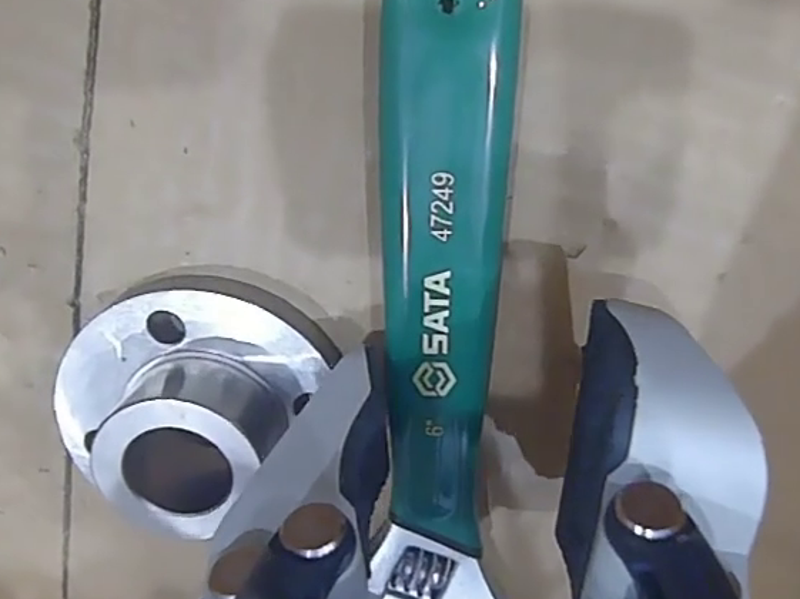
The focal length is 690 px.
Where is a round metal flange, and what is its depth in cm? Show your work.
Position in the image: (181, 387)
Endpoints: (103, 493), (252, 284)
Apparent size = sqrt((252 - 103)**2 + (493 - 284)**2) = 257 px
True size ~ 4.5 cm
Depth = focal length * true size / apparent size = 690 * 4.5 / 257 = 12.1 cm
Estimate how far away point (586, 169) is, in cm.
11.9
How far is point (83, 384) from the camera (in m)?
0.126
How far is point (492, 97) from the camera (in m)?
0.105
